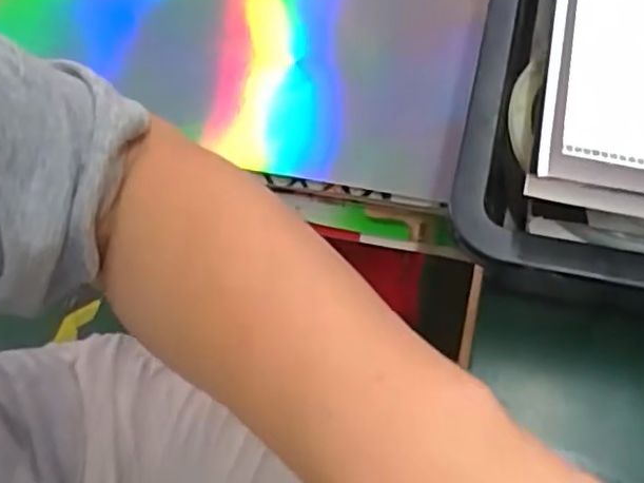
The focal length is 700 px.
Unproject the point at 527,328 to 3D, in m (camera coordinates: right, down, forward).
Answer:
(0.107, 0.044, 0.363)

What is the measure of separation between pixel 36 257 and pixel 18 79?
0.07 metres

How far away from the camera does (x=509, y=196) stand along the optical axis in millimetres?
366

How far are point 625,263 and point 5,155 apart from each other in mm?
246

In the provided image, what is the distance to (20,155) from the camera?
273 millimetres

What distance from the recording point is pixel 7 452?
416mm

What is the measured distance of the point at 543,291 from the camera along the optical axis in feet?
1.15

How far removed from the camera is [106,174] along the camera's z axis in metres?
0.29

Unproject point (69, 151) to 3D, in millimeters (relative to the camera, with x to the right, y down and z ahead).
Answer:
(-100, -37, 284)

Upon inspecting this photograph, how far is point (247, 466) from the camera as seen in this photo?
445mm

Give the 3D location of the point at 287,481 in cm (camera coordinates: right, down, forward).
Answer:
(-1.9, 14.0, 43.8)

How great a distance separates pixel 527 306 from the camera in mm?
358

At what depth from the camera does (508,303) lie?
36.0cm

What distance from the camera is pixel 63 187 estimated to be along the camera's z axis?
282 millimetres
